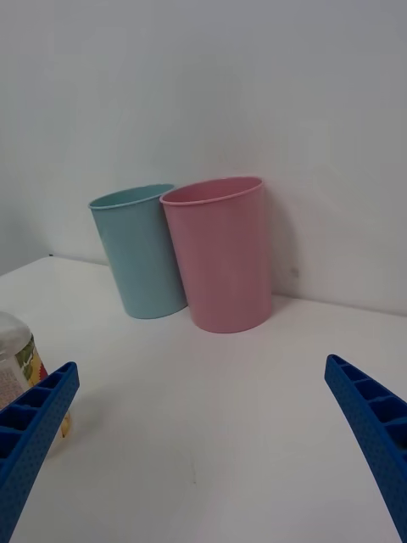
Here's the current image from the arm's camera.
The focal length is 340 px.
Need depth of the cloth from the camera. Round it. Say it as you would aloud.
not in the image
Is it more than 70 centimetres from the camera to point <281, 454>?
no
Point to the pink bin.
<223, 254>
